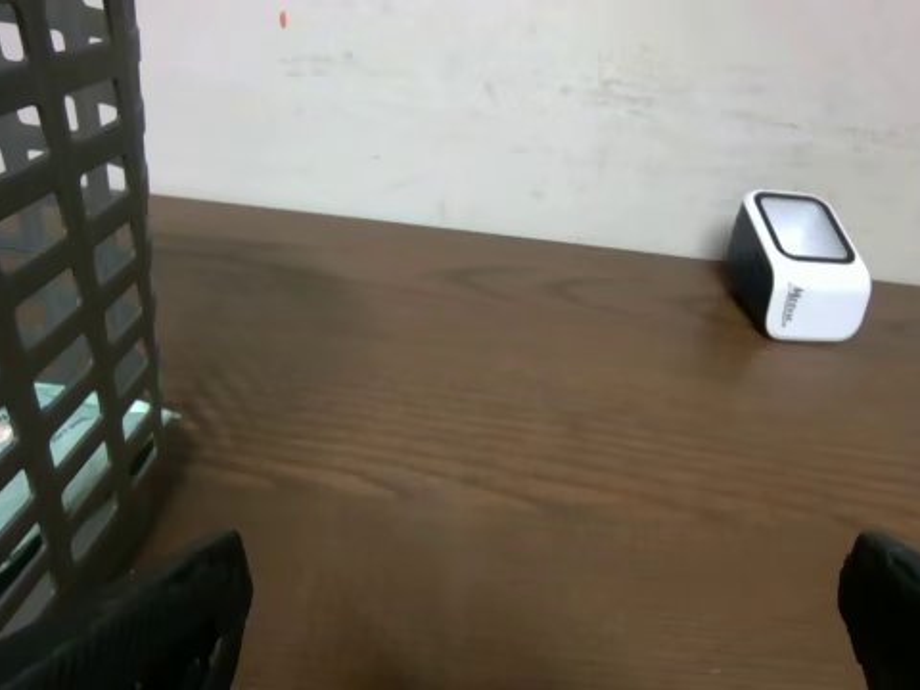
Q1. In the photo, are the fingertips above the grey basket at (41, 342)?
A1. No.

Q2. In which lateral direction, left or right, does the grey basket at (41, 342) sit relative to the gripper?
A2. That's left.

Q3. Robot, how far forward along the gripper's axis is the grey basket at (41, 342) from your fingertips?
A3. I'd say 83 mm.

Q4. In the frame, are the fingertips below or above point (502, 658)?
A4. In the frame, the fingertips are above point (502, 658).

